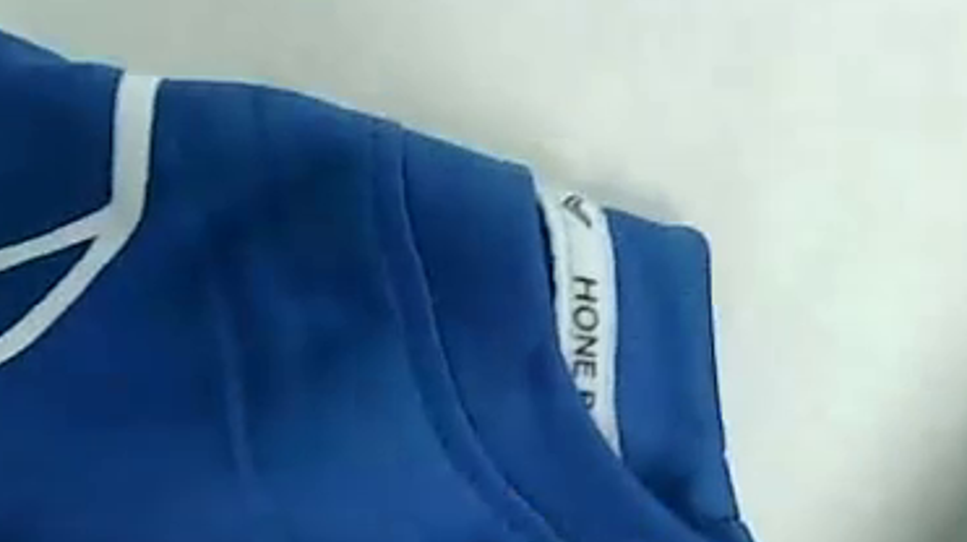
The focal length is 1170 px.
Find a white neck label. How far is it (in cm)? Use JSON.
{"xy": [577, 228], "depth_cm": 16.4}
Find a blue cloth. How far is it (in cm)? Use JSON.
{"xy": [155, 384], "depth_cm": 16.6}
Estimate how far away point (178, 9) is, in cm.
17.0
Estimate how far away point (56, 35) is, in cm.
16.9
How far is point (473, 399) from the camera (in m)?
0.17
